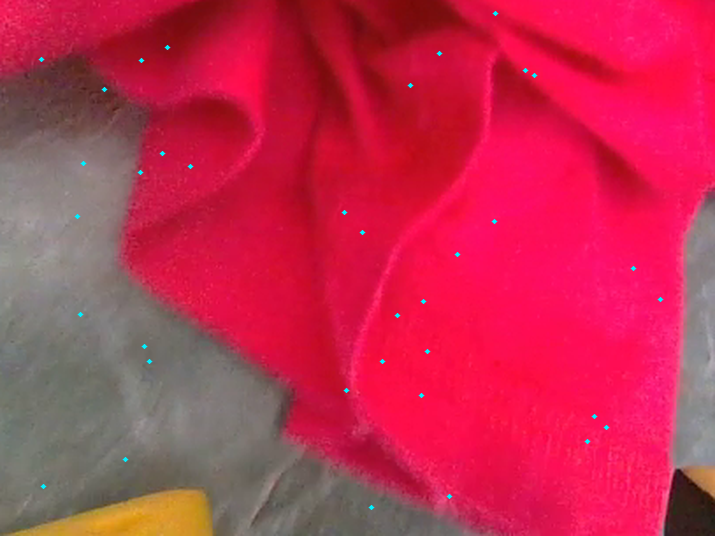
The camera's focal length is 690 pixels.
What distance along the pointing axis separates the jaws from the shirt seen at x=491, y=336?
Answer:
approximately 30 millimetres
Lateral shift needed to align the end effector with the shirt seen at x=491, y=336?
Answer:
right by 9 millimetres
